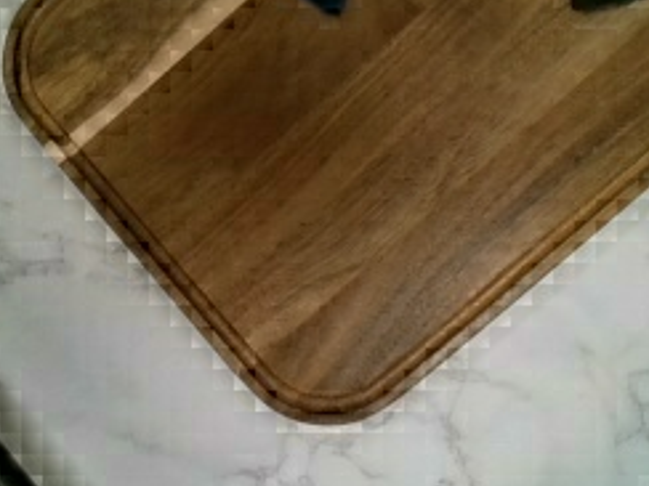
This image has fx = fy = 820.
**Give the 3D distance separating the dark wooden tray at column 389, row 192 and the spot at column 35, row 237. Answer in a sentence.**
Measured in 3D, the distance from the dark wooden tray at column 389, row 192 to the spot at column 35, row 237 is 20.8 centimeters.

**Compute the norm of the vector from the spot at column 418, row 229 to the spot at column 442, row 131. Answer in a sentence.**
Between the spot at column 418, row 229 and the spot at column 442, row 131, the distance is 5.6 centimeters.

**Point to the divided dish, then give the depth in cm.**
I can't spot any divided dish.

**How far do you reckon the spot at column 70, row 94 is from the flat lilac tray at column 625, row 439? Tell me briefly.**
This photo doesn't show any flat lilac tray.

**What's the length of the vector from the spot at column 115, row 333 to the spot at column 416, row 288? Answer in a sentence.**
Measured in 3D, the distance from the spot at column 115, row 333 to the spot at column 416, row 288 is 17.4 centimeters.

